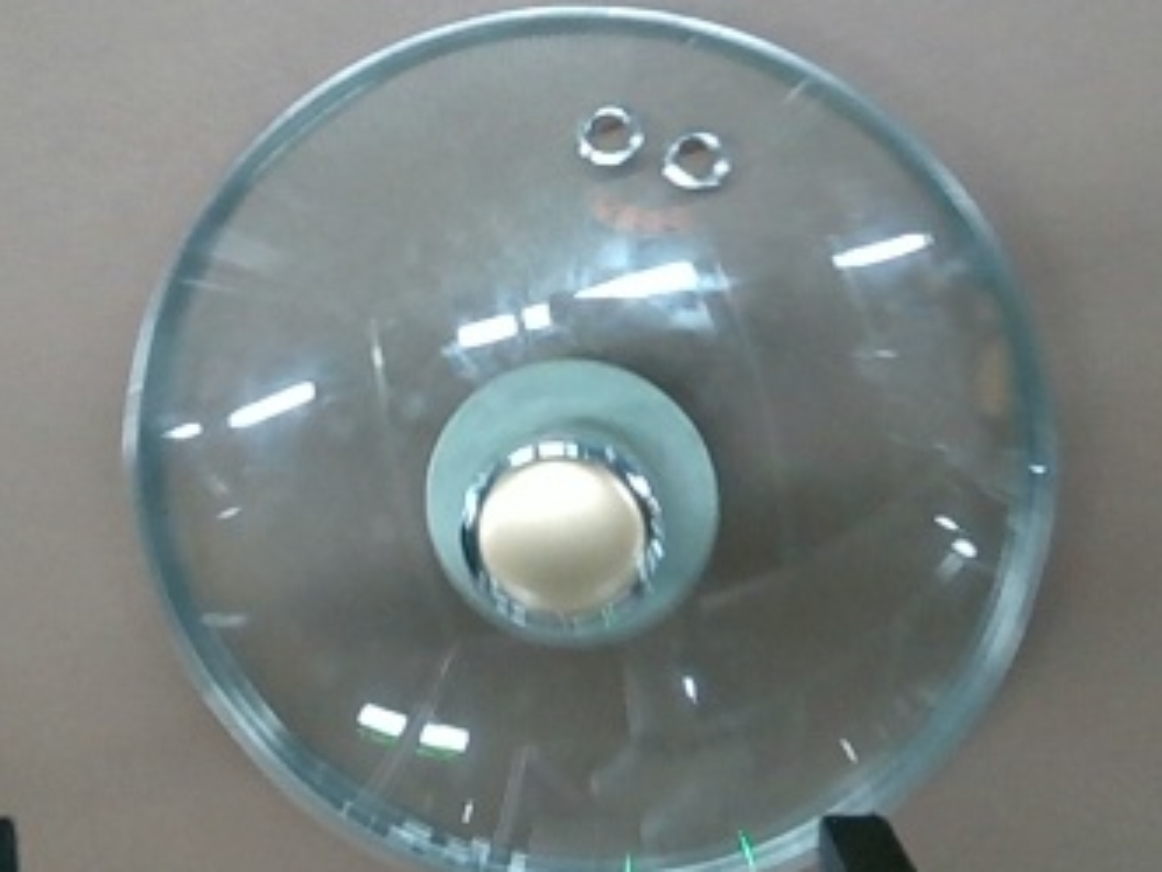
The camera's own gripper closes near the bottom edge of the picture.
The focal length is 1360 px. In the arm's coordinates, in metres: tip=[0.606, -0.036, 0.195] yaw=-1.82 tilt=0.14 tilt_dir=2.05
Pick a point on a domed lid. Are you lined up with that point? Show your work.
Domed lid: pixel (586, 425)
Where the gripper would land: (535, 479)
Offset right in the image ≈ 0.011 m
Offset up in the image ≈ 0.010 m
Image right, in the arm's axes = (cos(yaw), sin(yaw)) = (cos(-1.82), sin(-1.82)) = (-0.247, -0.969)
Image up, in the arm's axes = (-sin(yaw), cos(yaw)) = (0.969, -0.247)
Move = offset right * image right + offset up * image up = 0.011 * (-0.247, -0.969) + 0.010 * (0.969, -0.247) = (0.007, -0.013) m
Target = tip + move = (0.606, -0.036) + (0.007, -0.013) = (0.613, -0.049) m
Distance to move = sqrt(0.007^2 + (-0.013)^2) = 0.015 m
Lined up (within 0.02 m)? 0.015 < 0.02, so yes
